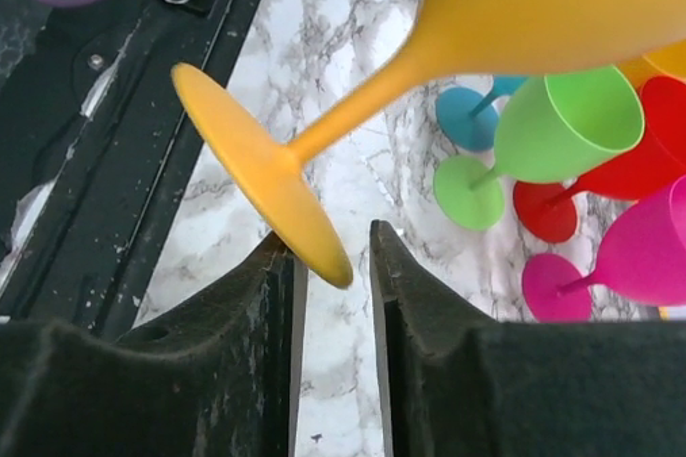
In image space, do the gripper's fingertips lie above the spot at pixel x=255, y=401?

Yes.

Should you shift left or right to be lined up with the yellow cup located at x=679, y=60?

For the yellow cup located at x=679, y=60, it's right.

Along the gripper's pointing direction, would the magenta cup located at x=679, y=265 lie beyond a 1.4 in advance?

Yes.

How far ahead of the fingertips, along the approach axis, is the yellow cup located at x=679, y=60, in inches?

Approximately 10.7 in.

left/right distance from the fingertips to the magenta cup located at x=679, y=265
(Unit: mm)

About 210 mm right.

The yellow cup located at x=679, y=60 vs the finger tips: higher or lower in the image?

The yellow cup located at x=679, y=60 is higher in the image.

